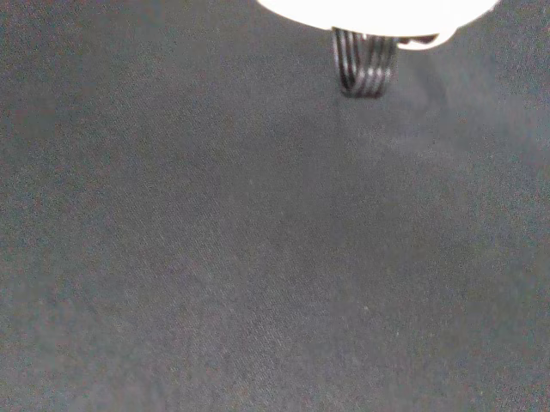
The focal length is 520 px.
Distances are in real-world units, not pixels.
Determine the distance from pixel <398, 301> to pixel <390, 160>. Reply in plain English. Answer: The distance is about 0.055 m.
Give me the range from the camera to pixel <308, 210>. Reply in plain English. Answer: Depth: 0.203 m.
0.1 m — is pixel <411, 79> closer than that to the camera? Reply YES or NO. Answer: NO
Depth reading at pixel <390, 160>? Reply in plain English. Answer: Looks like 0.206 m.
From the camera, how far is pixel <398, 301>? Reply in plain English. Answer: About 0.202 m.
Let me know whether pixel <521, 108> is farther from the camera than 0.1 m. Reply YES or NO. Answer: YES
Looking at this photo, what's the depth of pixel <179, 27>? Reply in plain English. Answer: 0.205 m.
